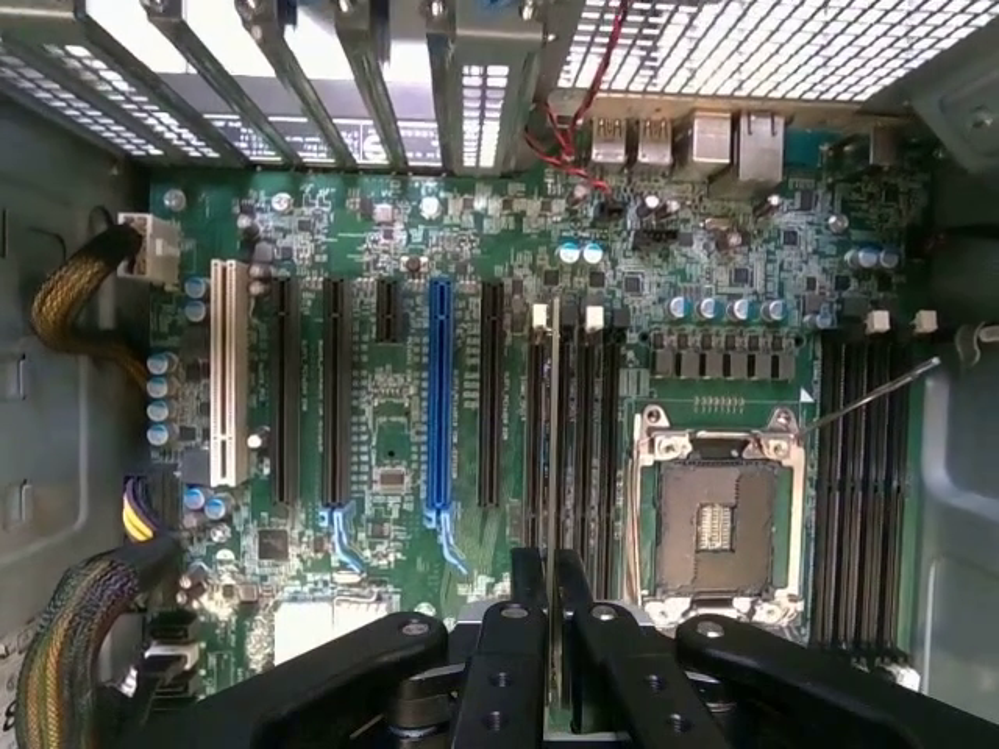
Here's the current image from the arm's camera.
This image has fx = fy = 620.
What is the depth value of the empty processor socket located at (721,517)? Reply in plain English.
The camera sees the empty processor socket located at (721,517) at a depth of 10.1 inches.
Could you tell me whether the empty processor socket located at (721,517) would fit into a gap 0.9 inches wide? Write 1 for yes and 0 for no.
0
